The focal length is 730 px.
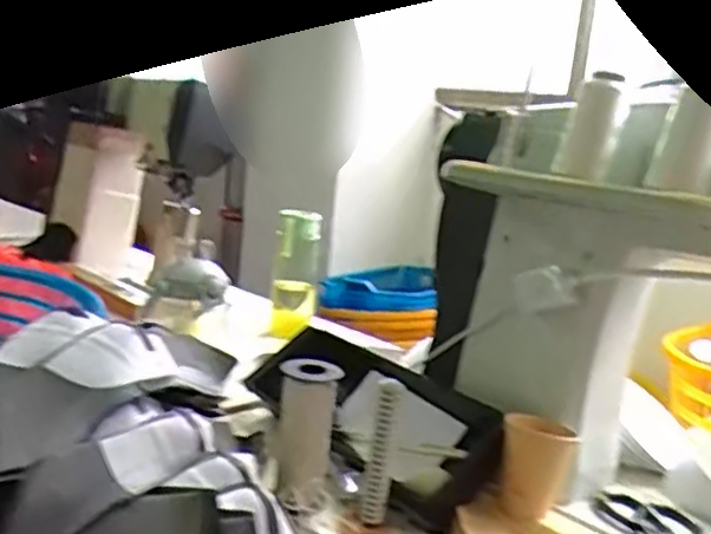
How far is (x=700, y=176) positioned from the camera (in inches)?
24.24

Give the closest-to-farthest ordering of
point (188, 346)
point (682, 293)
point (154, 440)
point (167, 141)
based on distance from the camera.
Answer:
point (154, 440) < point (188, 346) < point (167, 141) < point (682, 293)

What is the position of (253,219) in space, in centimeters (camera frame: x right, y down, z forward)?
(-28.4, -13.3, 204.4)

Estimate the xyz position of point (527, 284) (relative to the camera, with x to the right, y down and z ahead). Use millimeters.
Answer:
(171, 17, 731)

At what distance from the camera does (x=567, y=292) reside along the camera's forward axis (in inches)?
28.96

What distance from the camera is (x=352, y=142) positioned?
70.61 inches

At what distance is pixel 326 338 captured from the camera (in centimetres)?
90.9

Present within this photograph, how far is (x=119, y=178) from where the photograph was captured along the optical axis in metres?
1.453

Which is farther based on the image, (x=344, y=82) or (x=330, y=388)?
(x=344, y=82)

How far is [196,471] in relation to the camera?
20.98 inches

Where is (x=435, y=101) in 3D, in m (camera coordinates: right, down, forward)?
(0.221, -0.460, 2.035)

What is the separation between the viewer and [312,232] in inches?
45.06

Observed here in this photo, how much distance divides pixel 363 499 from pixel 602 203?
36.5 centimetres

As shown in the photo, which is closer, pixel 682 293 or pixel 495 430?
pixel 495 430

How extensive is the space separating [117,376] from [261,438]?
24.9 centimetres

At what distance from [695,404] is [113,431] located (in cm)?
130.7

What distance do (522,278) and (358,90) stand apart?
1082mm

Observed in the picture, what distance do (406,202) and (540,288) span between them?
5.297 ft

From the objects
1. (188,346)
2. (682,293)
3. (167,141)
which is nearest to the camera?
(188,346)

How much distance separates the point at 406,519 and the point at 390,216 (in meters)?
1.635

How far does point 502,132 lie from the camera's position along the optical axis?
72.4 centimetres

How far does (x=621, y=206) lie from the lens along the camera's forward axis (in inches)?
28.29

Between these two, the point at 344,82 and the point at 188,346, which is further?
the point at 344,82
